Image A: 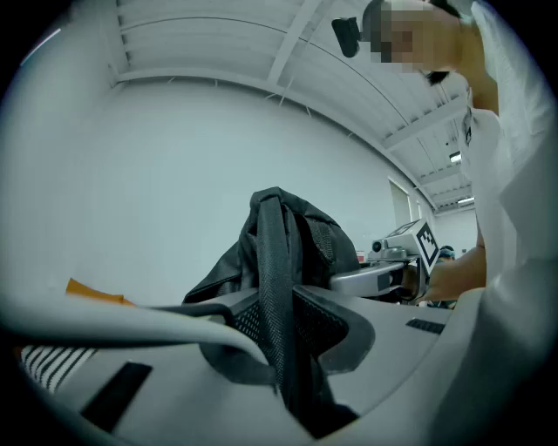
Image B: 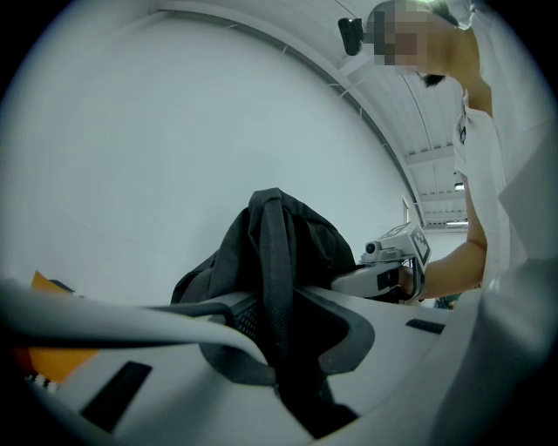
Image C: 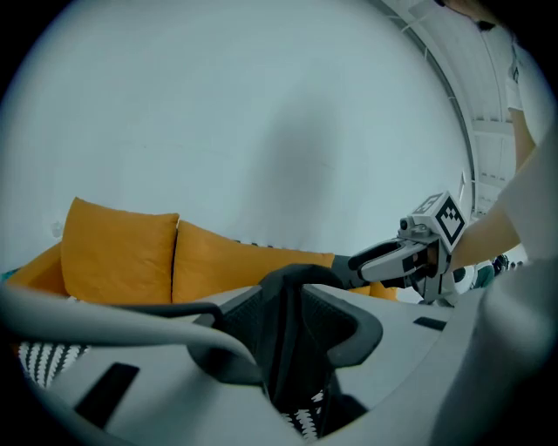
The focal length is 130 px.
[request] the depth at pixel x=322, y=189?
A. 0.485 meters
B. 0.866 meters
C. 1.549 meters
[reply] A
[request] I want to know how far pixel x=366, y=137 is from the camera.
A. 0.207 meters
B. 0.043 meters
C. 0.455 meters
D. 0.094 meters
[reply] C
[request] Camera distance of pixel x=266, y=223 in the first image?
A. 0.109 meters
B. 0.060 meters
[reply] A
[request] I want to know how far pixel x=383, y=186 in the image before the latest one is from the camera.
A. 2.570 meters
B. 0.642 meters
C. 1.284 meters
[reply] C
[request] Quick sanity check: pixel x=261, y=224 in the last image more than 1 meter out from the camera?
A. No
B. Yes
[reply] A
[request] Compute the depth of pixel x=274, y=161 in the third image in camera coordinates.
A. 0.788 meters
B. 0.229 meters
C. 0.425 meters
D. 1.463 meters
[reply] C
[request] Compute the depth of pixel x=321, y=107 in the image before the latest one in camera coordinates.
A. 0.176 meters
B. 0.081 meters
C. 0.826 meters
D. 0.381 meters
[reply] C
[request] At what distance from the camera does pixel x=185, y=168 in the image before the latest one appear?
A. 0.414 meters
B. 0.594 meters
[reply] A
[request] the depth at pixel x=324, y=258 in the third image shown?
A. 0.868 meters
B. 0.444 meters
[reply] B
